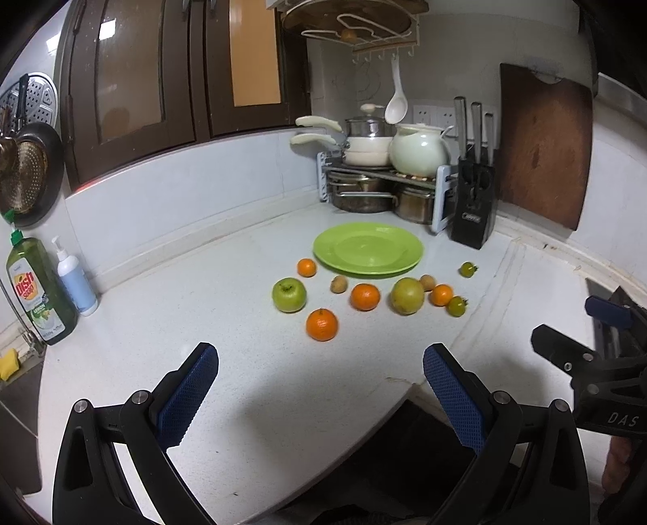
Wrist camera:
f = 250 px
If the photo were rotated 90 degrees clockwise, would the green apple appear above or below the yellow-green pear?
above
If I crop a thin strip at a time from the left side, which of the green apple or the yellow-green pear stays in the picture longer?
the yellow-green pear
